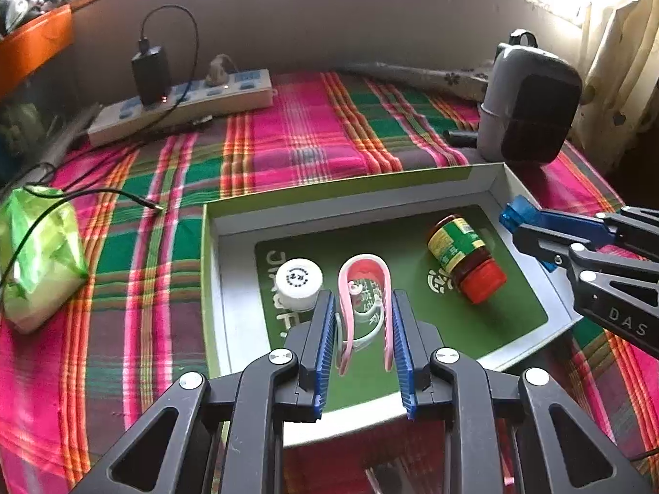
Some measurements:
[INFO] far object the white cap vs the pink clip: The white cap
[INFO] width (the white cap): 2.6 cm
